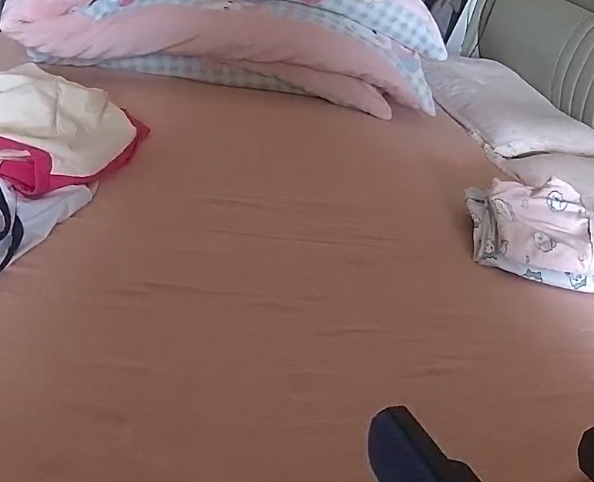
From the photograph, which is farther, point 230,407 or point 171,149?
point 171,149

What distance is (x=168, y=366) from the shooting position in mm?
417

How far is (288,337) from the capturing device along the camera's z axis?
1.570 ft

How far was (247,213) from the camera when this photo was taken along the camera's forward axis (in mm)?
639

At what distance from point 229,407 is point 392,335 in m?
0.21

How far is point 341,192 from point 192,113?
343mm

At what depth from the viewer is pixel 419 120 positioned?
1.07 meters

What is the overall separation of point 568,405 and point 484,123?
791 millimetres

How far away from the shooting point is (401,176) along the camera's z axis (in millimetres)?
816

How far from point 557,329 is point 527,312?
5.3 cm

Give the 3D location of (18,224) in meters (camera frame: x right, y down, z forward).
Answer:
(-0.322, -0.023, 0.490)

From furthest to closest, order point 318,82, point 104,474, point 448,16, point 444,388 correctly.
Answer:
1. point 448,16
2. point 318,82
3. point 444,388
4. point 104,474

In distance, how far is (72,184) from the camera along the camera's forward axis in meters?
0.57

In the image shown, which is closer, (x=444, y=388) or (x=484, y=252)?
(x=444, y=388)

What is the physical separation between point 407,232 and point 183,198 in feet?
1.05

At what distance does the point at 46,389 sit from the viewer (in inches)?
14.18

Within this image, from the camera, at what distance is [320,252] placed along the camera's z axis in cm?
60.1

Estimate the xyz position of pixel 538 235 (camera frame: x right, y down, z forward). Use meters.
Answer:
(0.387, -0.013, 0.685)

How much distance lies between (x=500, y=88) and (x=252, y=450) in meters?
1.28

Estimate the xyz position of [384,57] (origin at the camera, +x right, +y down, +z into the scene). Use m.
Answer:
(0.208, -0.394, 0.980)

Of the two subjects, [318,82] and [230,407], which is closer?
[230,407]

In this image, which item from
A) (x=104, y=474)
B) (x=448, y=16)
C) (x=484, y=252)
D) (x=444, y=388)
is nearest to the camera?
(x=104, y=474)

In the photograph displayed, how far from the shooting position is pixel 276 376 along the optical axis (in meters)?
0.44
